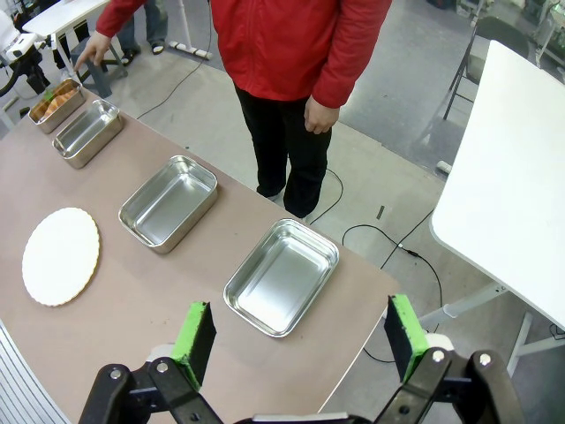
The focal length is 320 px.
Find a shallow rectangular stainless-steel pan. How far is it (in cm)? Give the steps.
Pixel: (281, 277)
Edge pixels: (249, 322), (313, 231)
Size in pixels = sqrt((313 - 249)**2 + (322 - 231)**2) = 111 px
True size ~ 18.9 cm
Depth = focal length * true size / size in pixels = 320 * 18.9 / 111 = 54.5 cm
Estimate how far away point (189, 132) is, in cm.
191.4
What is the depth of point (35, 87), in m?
0.615
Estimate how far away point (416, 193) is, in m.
1.689
